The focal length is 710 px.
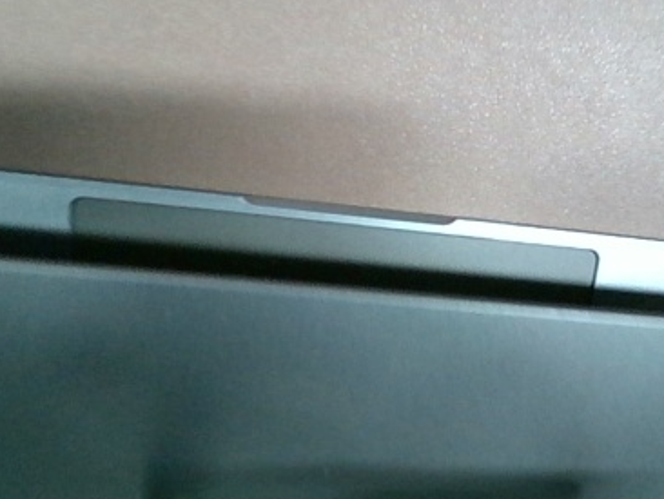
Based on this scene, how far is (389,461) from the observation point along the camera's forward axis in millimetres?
152

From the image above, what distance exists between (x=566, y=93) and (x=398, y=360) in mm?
90

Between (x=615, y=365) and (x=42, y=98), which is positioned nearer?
(x=615, y=365)

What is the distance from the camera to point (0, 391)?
14.9 centimetres

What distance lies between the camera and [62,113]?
0.186 metres

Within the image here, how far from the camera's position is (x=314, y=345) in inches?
5.62

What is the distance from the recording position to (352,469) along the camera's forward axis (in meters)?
0.153

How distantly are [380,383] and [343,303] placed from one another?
0.78 inches

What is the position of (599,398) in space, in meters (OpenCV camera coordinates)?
(0.058, 0.032, 0.145)

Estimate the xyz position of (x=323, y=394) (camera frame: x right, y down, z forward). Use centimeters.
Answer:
(-0.1, 3.0, 14.7)

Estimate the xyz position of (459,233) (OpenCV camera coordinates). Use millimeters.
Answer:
(34, -4, 185)

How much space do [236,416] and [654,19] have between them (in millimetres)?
146

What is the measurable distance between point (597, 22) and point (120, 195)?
0.429 ft

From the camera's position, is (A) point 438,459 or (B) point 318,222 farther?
(B) point 318,222

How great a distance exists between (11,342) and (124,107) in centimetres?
6.8

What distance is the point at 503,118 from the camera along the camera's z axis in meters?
0.184

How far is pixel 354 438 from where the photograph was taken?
0.493ft

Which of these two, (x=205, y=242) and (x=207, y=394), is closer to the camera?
(x=207, y=394)

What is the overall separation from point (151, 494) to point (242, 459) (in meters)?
0.021

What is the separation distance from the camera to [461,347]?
0.142 metres

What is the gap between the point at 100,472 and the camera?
15.5cm
